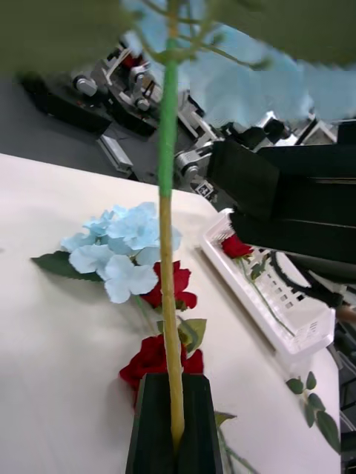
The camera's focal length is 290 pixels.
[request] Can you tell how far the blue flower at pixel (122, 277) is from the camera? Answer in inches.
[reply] 13.4 in
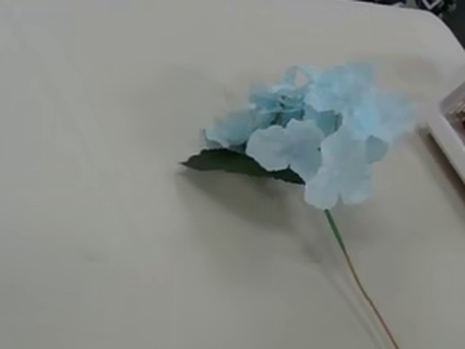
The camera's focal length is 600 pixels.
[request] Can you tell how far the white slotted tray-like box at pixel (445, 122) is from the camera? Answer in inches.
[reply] 29.5 in
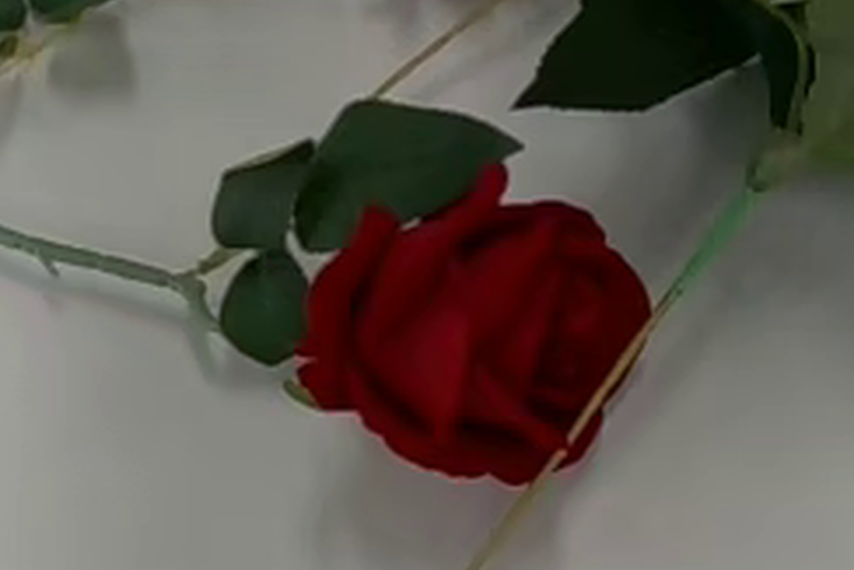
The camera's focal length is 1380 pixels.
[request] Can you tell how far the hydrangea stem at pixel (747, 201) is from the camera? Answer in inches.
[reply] 14.3 in
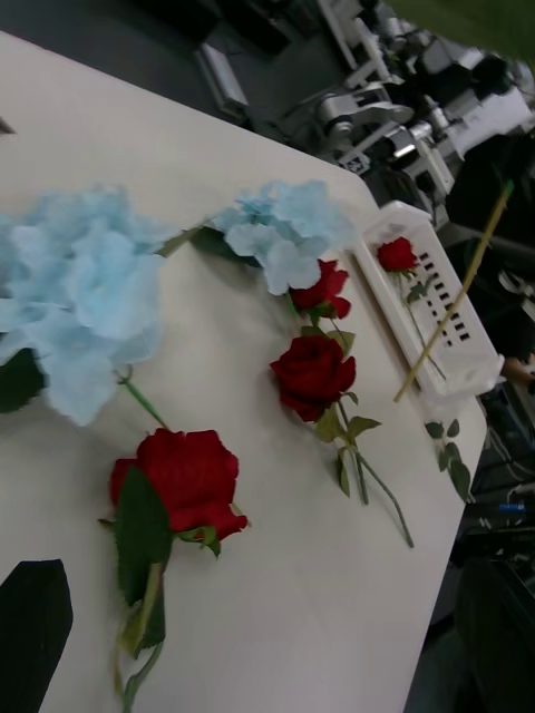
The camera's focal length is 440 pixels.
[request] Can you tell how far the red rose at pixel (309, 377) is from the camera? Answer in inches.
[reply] 17.4 in
